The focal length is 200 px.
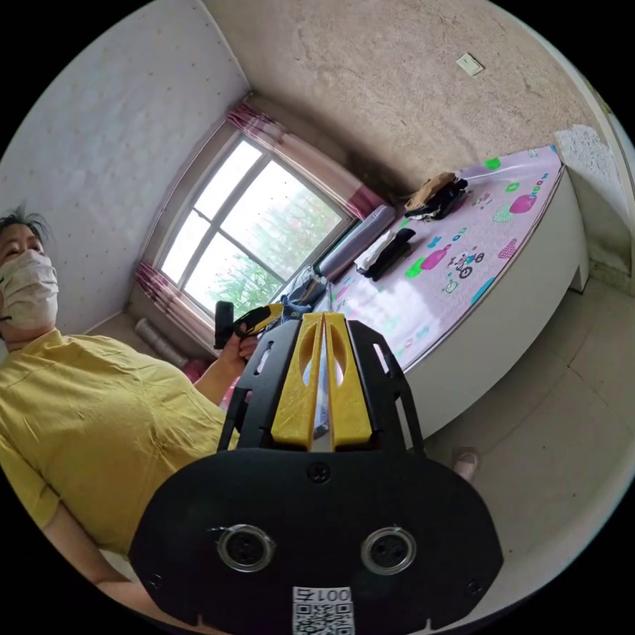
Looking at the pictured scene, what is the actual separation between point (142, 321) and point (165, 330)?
441 millimetres

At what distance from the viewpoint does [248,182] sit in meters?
2.033

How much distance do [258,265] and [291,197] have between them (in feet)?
3.110

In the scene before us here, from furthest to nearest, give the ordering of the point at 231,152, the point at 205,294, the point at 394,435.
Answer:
1. the point at 205,294
2. the point at 231,152
3. the point at 394,435

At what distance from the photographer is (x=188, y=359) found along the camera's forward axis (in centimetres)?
260.9

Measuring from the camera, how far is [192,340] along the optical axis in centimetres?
260.0

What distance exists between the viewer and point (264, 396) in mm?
71

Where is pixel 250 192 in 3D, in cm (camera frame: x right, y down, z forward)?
(-81.5, -151.7, 210.6)

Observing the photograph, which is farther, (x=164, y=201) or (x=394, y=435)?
(x=164, y=201)

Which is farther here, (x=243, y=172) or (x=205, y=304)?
(x=205, y=304)

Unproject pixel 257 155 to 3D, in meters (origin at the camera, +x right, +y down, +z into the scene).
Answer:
(-0.710, -1.917, 1.887)

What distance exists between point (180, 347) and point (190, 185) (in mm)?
2309

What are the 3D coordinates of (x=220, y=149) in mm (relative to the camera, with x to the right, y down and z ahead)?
(-1134, -1978, 1724)

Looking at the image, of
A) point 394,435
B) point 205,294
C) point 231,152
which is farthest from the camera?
point 205,294

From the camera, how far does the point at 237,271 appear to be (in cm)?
255.0

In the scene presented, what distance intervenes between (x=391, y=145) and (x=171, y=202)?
2600mm

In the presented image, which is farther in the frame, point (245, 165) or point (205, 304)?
point (205, 304)

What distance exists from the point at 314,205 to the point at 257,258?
3.212ft

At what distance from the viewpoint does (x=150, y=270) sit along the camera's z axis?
2.275m

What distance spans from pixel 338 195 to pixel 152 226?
7.959 feet

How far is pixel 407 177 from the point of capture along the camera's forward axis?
4.602 feet

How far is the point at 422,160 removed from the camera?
1066 millimetres

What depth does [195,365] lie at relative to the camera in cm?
256.0
